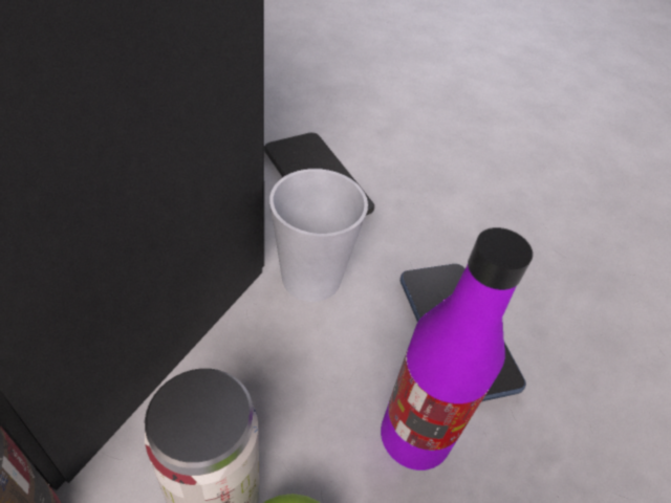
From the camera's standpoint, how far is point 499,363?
34.3 centimetres

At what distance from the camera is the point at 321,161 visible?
0.68 m

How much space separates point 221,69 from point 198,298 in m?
0.19

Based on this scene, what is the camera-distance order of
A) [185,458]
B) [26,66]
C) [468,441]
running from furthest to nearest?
1. [468,441]
2. [185,458]
3. [26,66]

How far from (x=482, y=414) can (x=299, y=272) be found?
203mm

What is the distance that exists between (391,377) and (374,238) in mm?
171

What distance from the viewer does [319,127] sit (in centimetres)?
73.7

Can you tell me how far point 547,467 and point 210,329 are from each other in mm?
313

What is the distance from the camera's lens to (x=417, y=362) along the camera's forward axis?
0.35 metres

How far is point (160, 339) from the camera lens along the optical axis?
0.44 m

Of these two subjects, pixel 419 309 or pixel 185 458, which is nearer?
pixel 185 458

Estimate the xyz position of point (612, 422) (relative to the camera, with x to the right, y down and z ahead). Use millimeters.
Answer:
(243, 150, 485)

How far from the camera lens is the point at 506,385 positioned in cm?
49.0

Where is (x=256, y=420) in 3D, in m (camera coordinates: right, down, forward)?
(-0.048, 0.102, 0.332)

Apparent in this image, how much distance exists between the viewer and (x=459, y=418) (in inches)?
14.73

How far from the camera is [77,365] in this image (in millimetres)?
354

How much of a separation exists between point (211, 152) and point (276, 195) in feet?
0.38

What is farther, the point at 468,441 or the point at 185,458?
the point at 468,441

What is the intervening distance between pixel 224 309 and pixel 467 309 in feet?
0.90

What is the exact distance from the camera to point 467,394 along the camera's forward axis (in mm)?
347

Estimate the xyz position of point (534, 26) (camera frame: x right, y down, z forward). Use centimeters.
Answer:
(36.2, -41.0, 100.7)

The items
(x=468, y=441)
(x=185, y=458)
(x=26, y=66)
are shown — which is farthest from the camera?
(x=468, y=441)
